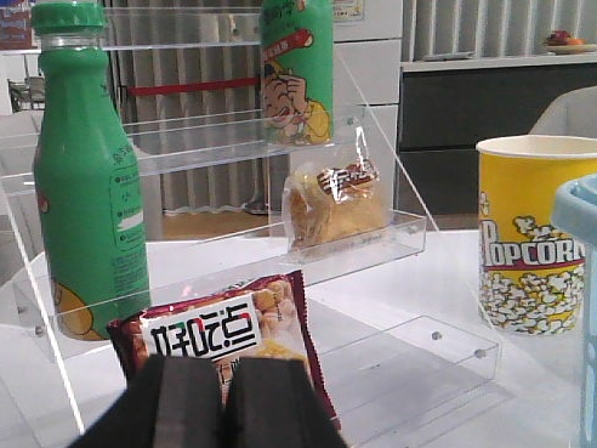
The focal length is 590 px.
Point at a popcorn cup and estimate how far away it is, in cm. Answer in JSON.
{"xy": [535, 232], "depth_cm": 53.4}
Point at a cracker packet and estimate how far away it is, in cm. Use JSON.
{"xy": [226, 334], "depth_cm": 37.4}
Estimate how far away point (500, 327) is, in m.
0.591
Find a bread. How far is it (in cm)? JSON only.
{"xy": [334, 200], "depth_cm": 49.1}
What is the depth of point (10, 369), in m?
0.569
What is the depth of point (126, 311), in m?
0.380
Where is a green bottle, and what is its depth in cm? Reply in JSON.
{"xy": [86, 182], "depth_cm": 35.4}
